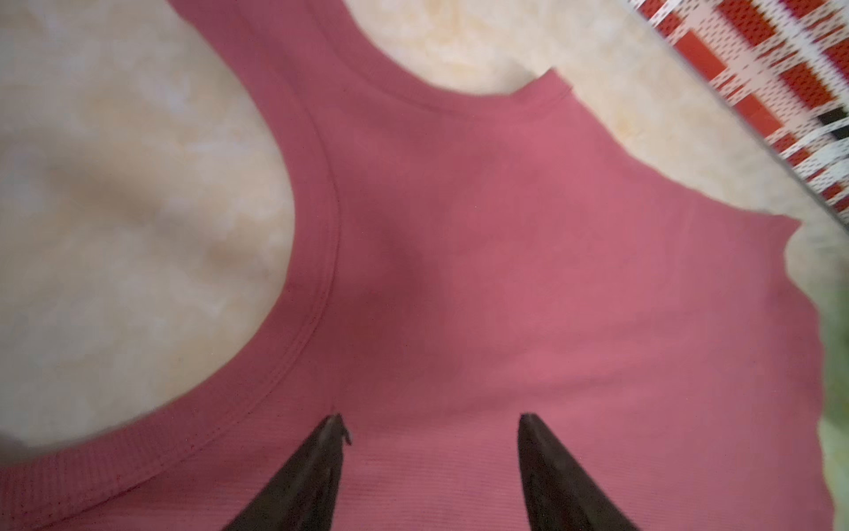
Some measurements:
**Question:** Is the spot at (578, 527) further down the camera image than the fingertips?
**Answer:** Yes

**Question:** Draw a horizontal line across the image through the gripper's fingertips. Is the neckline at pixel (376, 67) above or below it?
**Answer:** Above

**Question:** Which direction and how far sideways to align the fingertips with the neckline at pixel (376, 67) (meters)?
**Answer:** Left by 0.029 m

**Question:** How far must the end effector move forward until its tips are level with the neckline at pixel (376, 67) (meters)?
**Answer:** 0.144 m

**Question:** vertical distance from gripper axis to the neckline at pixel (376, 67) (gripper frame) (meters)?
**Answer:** Up by 0.105 m

